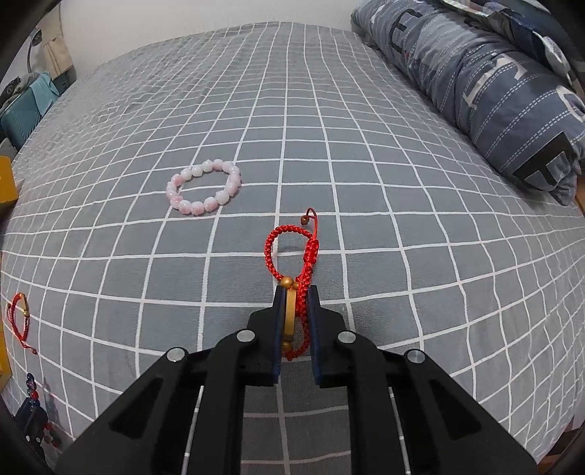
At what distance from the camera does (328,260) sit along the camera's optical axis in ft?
0.520

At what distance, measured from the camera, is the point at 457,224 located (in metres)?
0.179

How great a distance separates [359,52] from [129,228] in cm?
74.4

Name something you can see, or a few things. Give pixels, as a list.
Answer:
- pink bead bracelet (205, 192)
- folded blue-grey quilt (494, 91)

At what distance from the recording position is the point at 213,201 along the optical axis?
0.576 feet

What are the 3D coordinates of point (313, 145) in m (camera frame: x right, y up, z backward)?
(0.017, 0.104, -0.237)

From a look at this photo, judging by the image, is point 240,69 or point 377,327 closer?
point 377,327

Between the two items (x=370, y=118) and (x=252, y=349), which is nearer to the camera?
(x=252, y=349)

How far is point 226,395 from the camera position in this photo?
46mm

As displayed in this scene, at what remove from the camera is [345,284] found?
0.149 m

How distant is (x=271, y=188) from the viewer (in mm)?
195

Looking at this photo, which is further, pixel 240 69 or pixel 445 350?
pixel 240 69

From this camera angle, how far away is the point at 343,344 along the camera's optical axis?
6.8 centimetres

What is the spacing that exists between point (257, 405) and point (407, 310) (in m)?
0.117

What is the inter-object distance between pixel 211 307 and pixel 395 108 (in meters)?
0.416

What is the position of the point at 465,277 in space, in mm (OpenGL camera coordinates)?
(141, -33, -150)

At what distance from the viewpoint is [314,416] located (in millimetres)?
104

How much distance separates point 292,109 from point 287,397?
1.108ft
